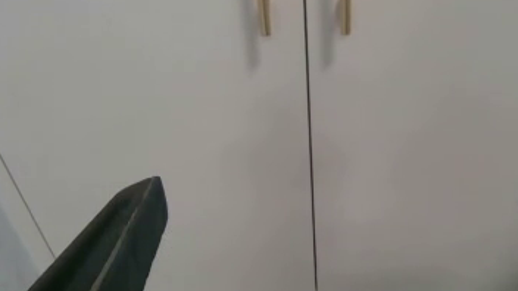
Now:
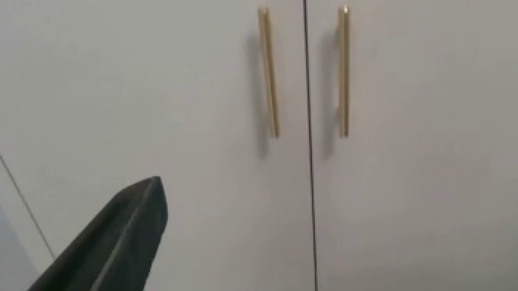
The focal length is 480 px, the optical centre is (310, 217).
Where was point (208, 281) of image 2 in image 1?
[193, 223]
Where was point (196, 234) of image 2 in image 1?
[179, 165]
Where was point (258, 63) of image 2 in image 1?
out of view
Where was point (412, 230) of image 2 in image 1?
[421, 160]
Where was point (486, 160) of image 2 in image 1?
[506, 72]
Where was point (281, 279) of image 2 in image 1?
[275, 222]
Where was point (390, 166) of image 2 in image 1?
[398, 79]
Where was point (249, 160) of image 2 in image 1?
[237, 71]
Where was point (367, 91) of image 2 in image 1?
out of view
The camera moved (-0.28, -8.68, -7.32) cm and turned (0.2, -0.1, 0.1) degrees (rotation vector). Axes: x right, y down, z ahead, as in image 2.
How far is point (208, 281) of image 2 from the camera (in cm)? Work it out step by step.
In image 1: (193, 223)
Lens distortion: small
Corrected for the turn = (193, 223) rotated by (-0.2, 0.1, -0.1) degrees = (194, 225)
Shift in y = 225 - 281 = -56 px
Pixels from centre = 225 - 217 = 8 px
Depth = (focal length * move down - pixels from centre * move ahead) / shift = (480 * (-8.68) - 8 * (-7.32)) / (-56) = (-4166.4 - (-58.56)) / (-56) = -4107.84 / (-56) = 73.4 cm
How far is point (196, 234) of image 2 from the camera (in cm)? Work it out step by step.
In image 1: (179, 165)
Lens distortion: small
Corrected for the turn = (179, 165) rotated by (-0.2, 0.1, -0.1) degrees = (180, 167)
Shift in y = 167 - 234 = -67 px
Pixels from centre = 167 - 217 = -50 px
Depth = (focal length * move down - pixels from centre * move ahead) / shift = (480 * (-8.68) - (-50) * (-7.32)) / (-67) = (-4166.4 - 366) / (-67) = -4532.4 / (-67) = 67.6 cm
